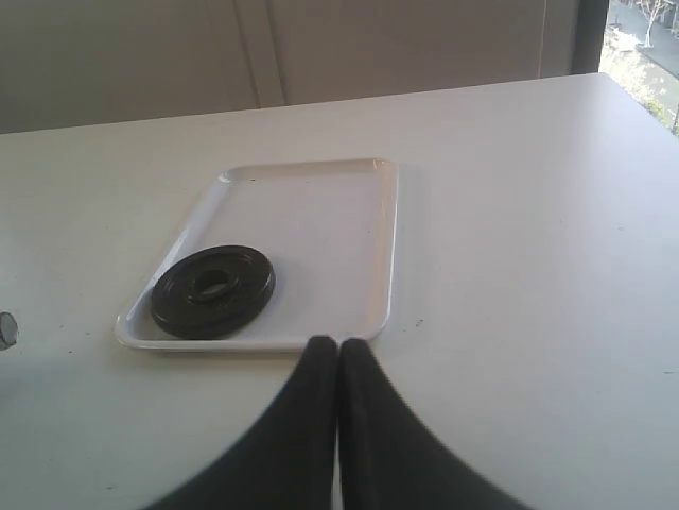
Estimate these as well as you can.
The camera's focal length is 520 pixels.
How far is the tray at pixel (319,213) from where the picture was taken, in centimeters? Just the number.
48.2
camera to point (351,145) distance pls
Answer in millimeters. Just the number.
589
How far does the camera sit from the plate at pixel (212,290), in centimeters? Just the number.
40.9
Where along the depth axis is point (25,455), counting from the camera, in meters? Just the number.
0.315
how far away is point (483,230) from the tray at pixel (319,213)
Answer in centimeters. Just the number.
14.8
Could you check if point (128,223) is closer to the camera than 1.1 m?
Yes.
